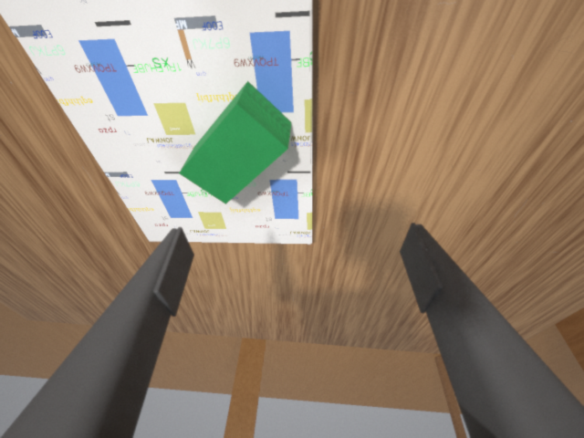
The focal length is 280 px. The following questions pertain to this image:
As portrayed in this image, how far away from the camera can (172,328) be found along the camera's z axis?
1.669 ft

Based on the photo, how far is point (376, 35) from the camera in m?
0.17

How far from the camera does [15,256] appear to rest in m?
0.37

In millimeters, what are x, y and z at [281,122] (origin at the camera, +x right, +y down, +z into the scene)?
(-6, -59, 168)

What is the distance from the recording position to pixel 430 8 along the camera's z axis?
155 millimetres

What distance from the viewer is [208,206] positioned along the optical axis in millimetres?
241

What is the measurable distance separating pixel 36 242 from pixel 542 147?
530 mm

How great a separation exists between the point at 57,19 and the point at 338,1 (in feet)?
0.50

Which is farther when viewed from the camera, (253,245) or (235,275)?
(235,275)

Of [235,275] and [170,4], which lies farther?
[235,275]

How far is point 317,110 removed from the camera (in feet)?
0.66

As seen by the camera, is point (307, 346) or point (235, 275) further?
point (307, 346)

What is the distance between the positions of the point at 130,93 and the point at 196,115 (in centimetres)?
4.1

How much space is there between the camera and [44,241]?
0.34 metres

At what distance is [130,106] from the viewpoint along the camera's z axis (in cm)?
18.0

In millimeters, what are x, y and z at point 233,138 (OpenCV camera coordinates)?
(-33, -45, 155)
